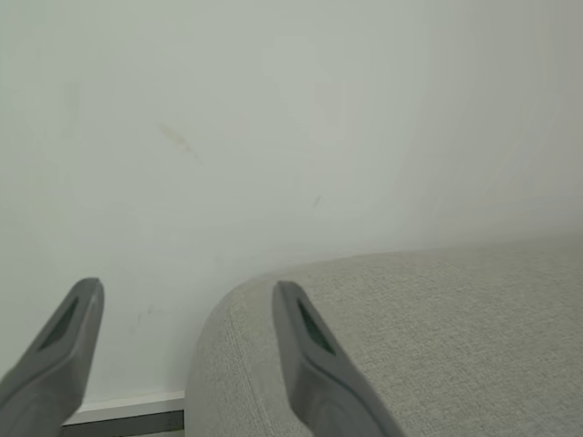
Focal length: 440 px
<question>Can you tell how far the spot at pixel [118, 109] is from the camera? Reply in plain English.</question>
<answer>I'd say 42.3cm.</answer>
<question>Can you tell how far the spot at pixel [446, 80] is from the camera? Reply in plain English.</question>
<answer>I'd say 53.5cm.</answer>
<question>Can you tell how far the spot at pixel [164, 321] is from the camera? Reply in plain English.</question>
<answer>I'd say 53.6cm.</answer>
